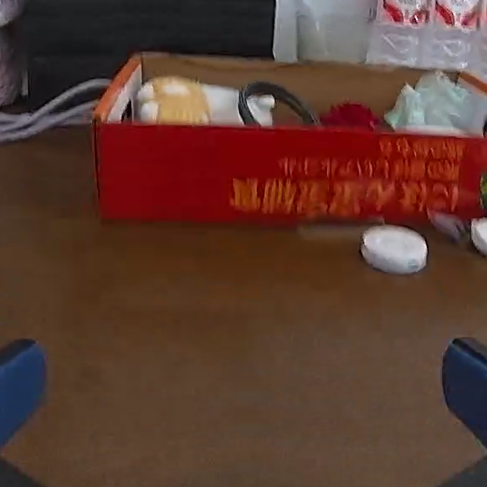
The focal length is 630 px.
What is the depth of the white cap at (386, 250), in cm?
39.5
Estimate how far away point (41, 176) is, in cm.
47.3
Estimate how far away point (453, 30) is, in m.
0.66
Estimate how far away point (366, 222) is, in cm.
42.3
